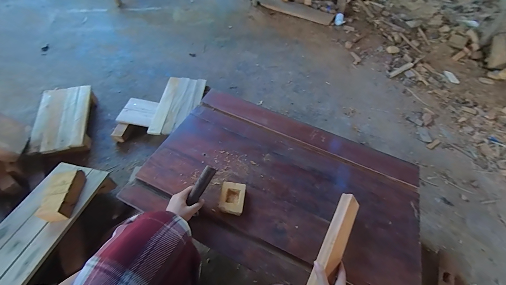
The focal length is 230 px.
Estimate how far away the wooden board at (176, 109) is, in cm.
97.4
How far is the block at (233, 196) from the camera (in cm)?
62.7
